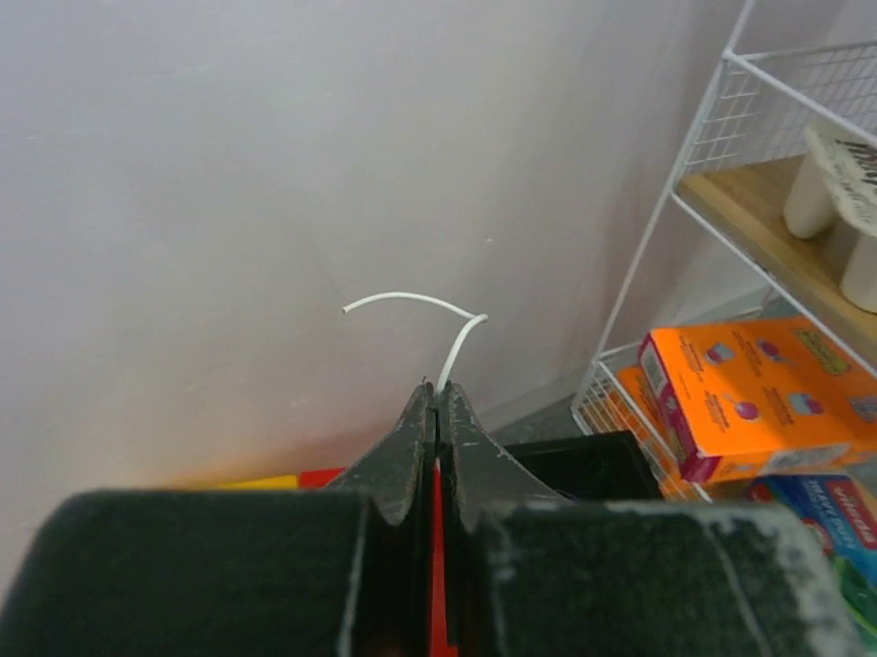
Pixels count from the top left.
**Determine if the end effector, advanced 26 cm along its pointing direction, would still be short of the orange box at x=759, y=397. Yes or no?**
no

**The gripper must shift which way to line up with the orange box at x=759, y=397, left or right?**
Right.

